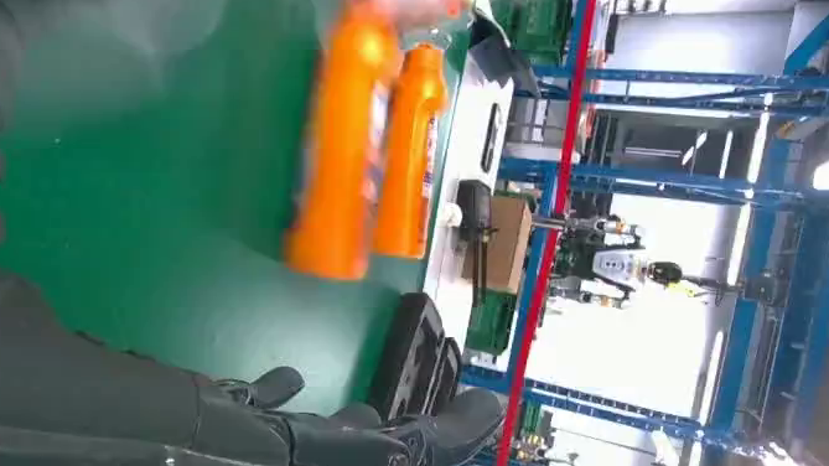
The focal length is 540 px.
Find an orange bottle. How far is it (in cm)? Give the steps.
Pixel: (399, 239)
Edge pixels: (397, 255), (426, 44)
Span in pixels = √((426 − 397)² + (255 − 44)²) = 213 px
Actual span ≈ 25.4 cm
Distance from the camera = focal length × actual span / span in pixels = 540 × 25.4 / 213 = 64.4 cm
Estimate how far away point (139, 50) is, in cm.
31.7
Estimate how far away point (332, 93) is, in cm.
48.5
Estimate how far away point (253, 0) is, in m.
0.41
